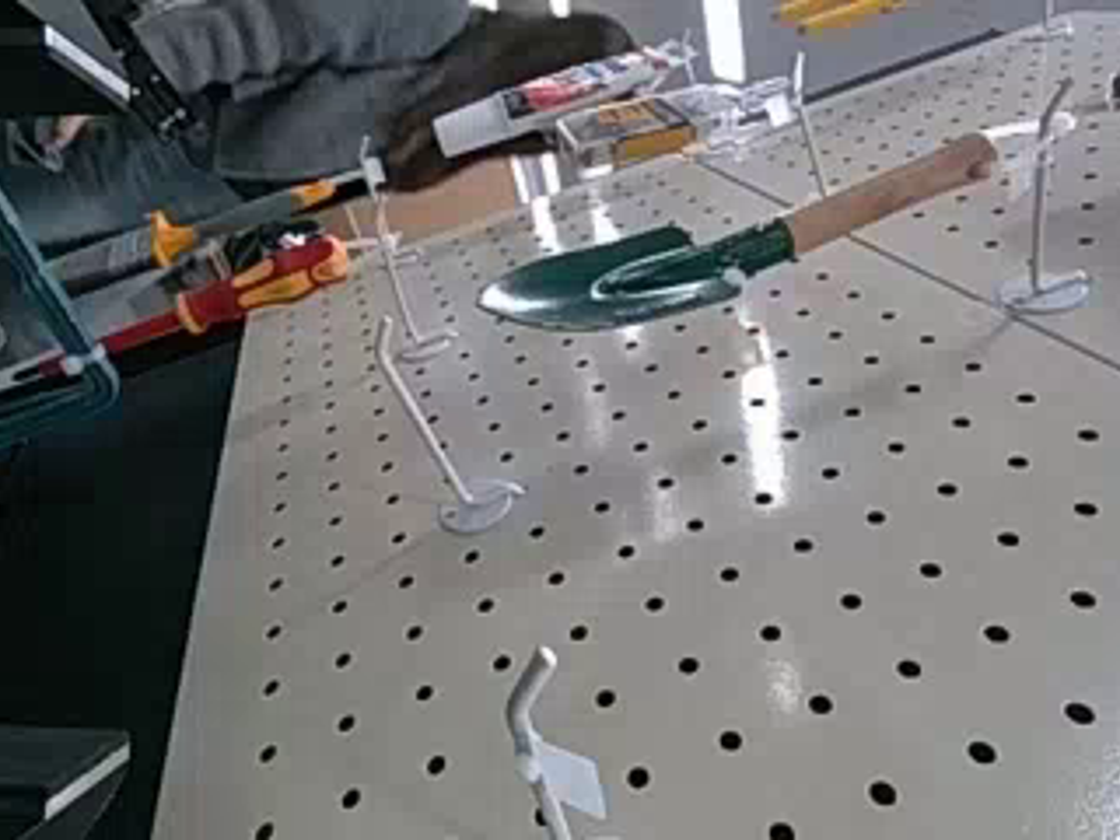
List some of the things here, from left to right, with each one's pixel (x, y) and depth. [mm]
1. yellow plastic object: [169, 243]; 580 mm
2. white metal hook: [418, 348]; 488 mm
3. white metal hook: [481, 505]; 334 mm
4. white glue tube: [533, 106]; 577 mm
5. white metal hook: [558, 778]; 143 mm
6. yellow black package: [635, 131]; 427 mm
7. green garden trowel: [656, 274]; 293 mm
8. white metal hook: [1037, 292]; 351 mm

